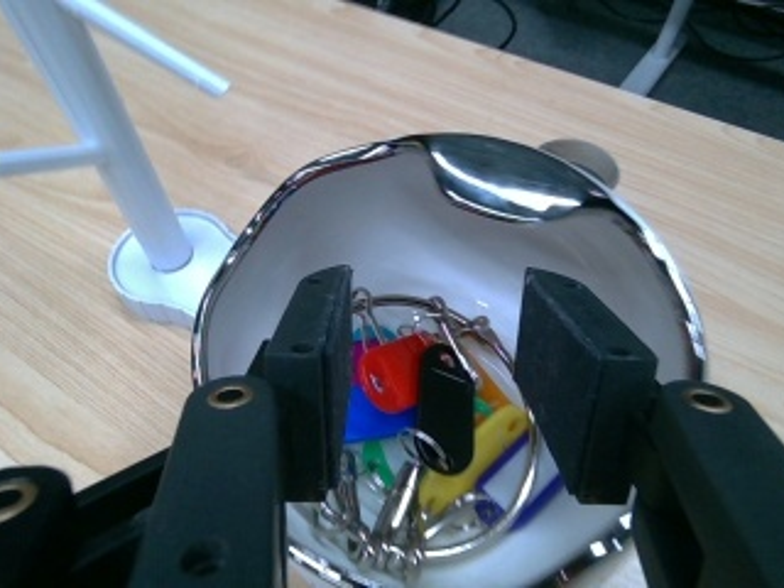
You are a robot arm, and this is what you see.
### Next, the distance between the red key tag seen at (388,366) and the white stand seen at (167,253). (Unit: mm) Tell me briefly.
That's roughly 130 mm.

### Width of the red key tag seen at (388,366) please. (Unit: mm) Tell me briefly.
19 mm wide.

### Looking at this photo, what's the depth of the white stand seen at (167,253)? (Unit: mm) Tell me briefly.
That's 241 mm.

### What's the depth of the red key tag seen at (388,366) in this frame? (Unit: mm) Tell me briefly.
I'd say 170 mm.

